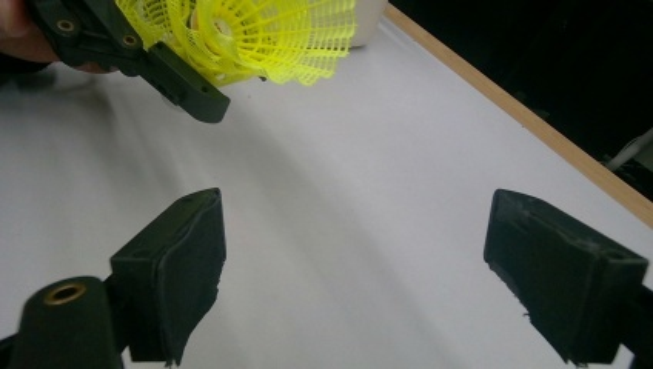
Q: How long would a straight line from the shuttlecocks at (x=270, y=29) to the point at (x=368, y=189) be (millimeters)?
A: About 142 mm, straight-line.
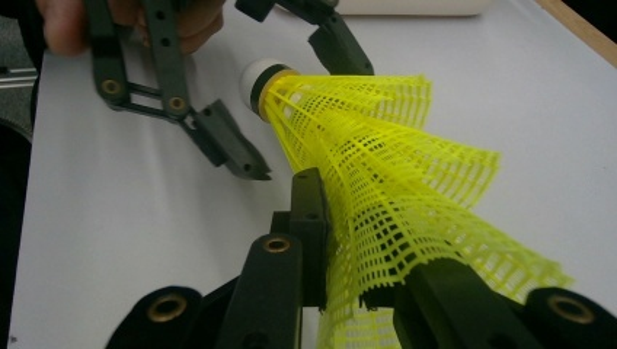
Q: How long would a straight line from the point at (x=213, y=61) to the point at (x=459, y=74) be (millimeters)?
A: About 206 mm, straight-line.
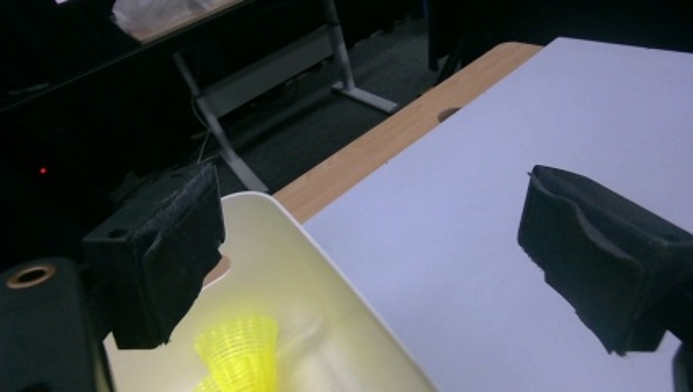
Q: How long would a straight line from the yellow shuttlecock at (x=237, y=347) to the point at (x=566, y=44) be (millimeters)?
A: About 646 mm, straight-line.
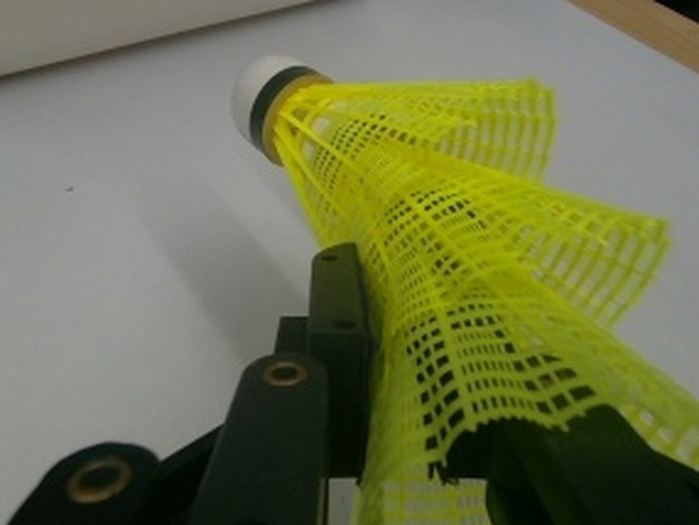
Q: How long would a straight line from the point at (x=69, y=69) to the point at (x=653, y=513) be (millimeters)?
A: About 267 mm, straight-line.
